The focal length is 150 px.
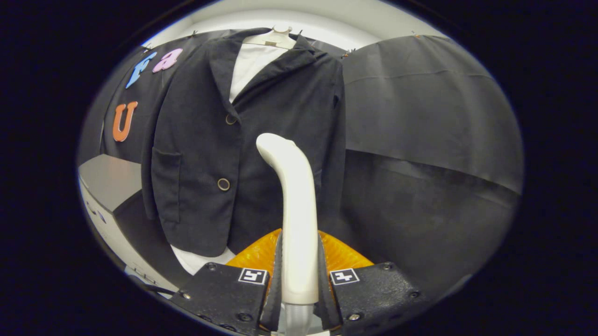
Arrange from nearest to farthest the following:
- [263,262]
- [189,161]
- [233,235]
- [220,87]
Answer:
1. [263,262]
2. [220,87]
3. [189,161]
4. [233,235]

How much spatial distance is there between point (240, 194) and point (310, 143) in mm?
163

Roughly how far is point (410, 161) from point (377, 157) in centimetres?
12.9

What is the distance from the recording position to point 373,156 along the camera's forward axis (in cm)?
49.0

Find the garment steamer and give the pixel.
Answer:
(294, 210)

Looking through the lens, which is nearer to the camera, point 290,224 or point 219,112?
point 290,224

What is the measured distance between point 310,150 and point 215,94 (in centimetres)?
21.2

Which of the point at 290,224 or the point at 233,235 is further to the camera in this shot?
the point at 233,235

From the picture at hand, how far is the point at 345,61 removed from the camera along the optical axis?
609 mm

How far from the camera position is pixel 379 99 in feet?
1.46

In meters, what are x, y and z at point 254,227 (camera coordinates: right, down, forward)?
(-0.092, 0.123, 0.255)

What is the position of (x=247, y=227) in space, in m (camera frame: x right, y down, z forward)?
(-0.106, 0.123, 0.254)

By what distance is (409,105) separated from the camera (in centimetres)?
35.1

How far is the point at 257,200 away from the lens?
250 mm

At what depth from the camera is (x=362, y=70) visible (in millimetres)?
498

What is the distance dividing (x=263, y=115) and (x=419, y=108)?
456 mm

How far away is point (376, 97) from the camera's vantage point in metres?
0.45

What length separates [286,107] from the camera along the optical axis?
0.803 ft
